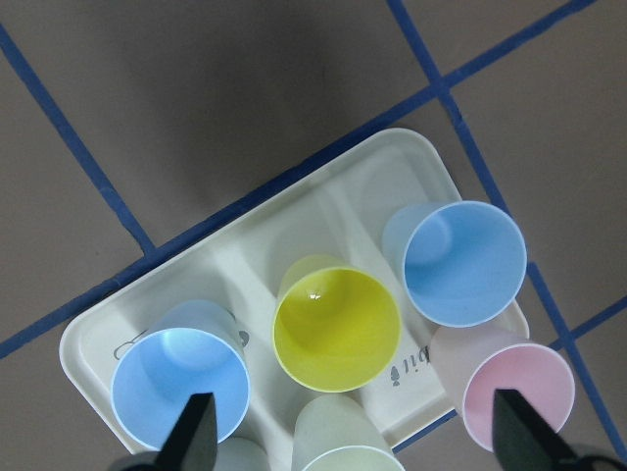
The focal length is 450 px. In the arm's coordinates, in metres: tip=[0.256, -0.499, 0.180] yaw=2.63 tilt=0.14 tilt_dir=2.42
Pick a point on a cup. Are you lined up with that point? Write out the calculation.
Cup: at (190, 353)
Where the gripper would land: (302, 282)
Error right in the picture ≈ -0.083 m
Error up in the picture ≈ -0.049 m
Picture right, in the arm's axes = (cos(yaw), sin(yaw)) = (cos(2.63), sin(2.63)) = (-0.872, 0.490)
Picture up, in the arm's axes = (-sin(yaw), cos(yaw)) = (-0.490, -0.872)
Move = error right · picture right + error up · picture up = -0.083 · (-0.872, 0.490) + (-0.049) · (-0.490, -0.872) = (0.096, 0.002) m
New position = tip + move = (0.256, -0.499) + (0.096, 0.002) = (0.352, -0.497) m
Distance to move = √(0.096² + 0.002²) = 0.096 m
Lined up (within 0.02 m)? 0.096 ≥ 0.02, so no
